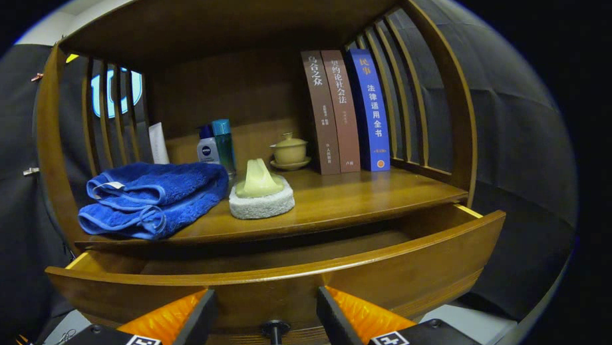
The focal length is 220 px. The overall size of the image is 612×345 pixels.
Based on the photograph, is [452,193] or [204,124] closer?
[452,193]

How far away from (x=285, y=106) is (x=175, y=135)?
0.282 metres

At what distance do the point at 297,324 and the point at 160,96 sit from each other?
1.981 feet

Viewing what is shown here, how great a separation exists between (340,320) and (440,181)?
285 mm

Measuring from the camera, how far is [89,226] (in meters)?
0.166

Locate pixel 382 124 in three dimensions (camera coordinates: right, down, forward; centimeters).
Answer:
(13.9, -10.1, 36.7)

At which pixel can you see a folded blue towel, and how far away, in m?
(151, 199), 0.192 m

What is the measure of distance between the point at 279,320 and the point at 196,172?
227 millimetres

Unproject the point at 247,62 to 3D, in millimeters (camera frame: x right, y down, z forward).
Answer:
(-126, -323, 468)

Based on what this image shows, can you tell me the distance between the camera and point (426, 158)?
0.322 meters

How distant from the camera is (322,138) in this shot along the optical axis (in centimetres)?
37.5

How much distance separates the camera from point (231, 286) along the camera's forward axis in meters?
0.109

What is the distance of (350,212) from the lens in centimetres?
21.0

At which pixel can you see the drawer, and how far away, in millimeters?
(394, 276), 130 millimeters

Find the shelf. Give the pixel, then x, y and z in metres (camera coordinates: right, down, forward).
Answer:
(340, 206), at (0.038, 0.040, 0.231)

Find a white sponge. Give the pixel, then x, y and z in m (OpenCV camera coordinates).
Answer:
(261,203), at (-0.044, 0.035, 0.211)

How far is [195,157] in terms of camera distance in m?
0.486

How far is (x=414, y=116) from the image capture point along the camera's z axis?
0.337 meters

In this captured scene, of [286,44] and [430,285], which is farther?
[286,44]

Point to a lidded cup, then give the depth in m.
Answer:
(290,151), 0.427 m

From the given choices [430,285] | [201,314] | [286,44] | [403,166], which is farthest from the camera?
[286,44]

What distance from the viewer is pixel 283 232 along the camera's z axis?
7.43 inches
